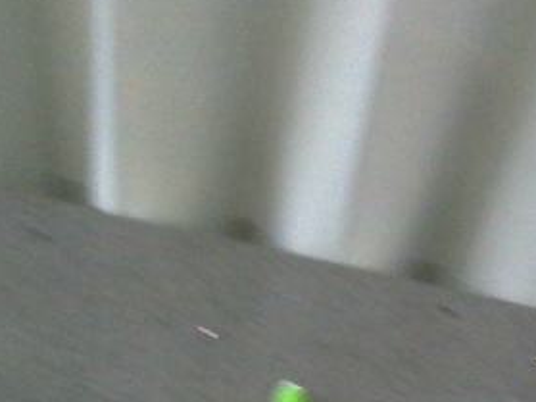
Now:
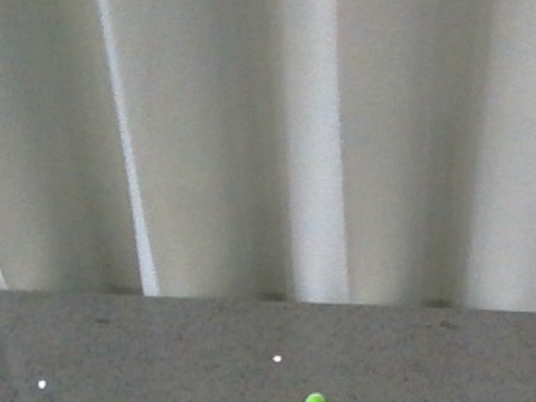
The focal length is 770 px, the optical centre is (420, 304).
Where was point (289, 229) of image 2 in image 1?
[281, 164]
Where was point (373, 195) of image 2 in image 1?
[393, 150]
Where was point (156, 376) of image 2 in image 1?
[102, 323]
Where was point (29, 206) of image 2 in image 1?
out of view
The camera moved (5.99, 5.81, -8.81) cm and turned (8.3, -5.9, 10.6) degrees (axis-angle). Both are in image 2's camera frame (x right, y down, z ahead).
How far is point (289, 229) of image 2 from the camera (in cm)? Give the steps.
Match in image 1: (281, 164)
Lens distortion: small
Corrected for the turn = (281, 164) rotated by (-8.3, 5.9, -10.6) degrees = (350, 298)
Shift in y = 298 − 229 = 69 px
Pixels from centre = 298 − 304 = -6 px
Depth = (focal length × move down − pixels from centre × move ahead) ÷ shift = (770 × 5.81 − (-6) × (-8.81)) ÷ 69 = (4473.7 − 52.86) ÷ 69 = 4420.84 ÷ 69 = 64.1 cm
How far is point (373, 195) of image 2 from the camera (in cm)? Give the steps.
Match in image 1: (393, 150)
Lens distortion: small
Corrected for the turn = (393, 150) rotated by (-8.3, 5.9, -10.6) degrees = (455, 263)
Shift in x = 455 − 373 = 82 px
Pixels from centre = 455 − 420 = 35 px
Depth = (focal length × move right − pixels from centre × move ahead) ÷ shift = (770 × 5.99 − 35 × (-8.81)) ÷ 82 = (4612.3 − (-308.35)) ÷ 82 = 4920.65 ÷ 82 = 60.0 cm
